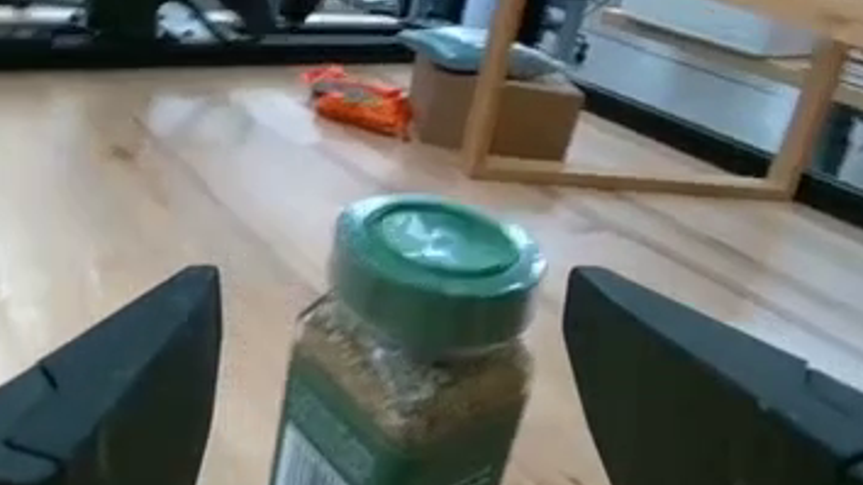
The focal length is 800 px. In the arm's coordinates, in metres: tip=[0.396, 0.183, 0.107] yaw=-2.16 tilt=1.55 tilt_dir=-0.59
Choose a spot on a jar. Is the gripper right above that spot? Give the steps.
Jar: at (408, 374)
Going straight down, the gripper lands: below the picture
Gap right in the picture ≈ 0.012 m
Gap up in the picture ≈ 0.038 m
Picture right, in the arm's axes = (cos(yaw), sin(yaw)) = (cos(-2.16), sin(-2.16)) = (-0.556, -0.831)
Picture up, in the arm's axes = (-sin(yaw), cos(yaw)) = (0.831, -0.556)
Move = gap right × picture right + gap up × picture up = 0.012 × (-0.556, -0.831) + 0.038 × (0.831, -0.556) = (0.025, -0.031) m
Target = tip + move = (0.396, 0.183) + (0.025, -0.031) = (0.421, 0.152) m
Length of the move = √(0.025² + (-0.031)²) = 0.040 m
Lined up (within 0.02 m)? 0.040 ≥ 0.02, so no
